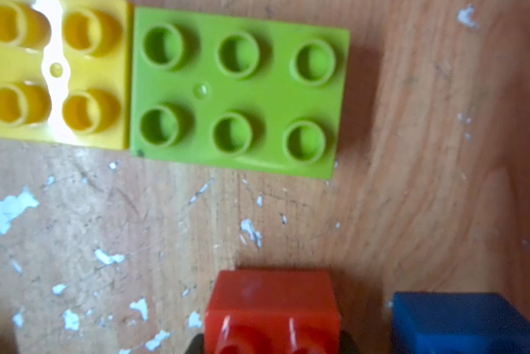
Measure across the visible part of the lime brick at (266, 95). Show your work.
Physical size ≈ 4.8 cm
Endpoints: (132, 80), (341, 104)
Apparent size = √((341 - 132)² + (104 - 80)²) = 210 px
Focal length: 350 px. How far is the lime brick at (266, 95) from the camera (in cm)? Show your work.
Distance = focal length · physical size / apparent size = 350 · 4.8 / 210 = 8.0 cm
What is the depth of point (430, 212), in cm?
10.1
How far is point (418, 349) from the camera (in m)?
0.09
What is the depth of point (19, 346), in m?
0.11
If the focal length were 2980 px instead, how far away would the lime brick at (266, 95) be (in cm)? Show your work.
Distance = focal length · physical size / apparent size = 2980 · 4.8 / 210 = 68.1 cm
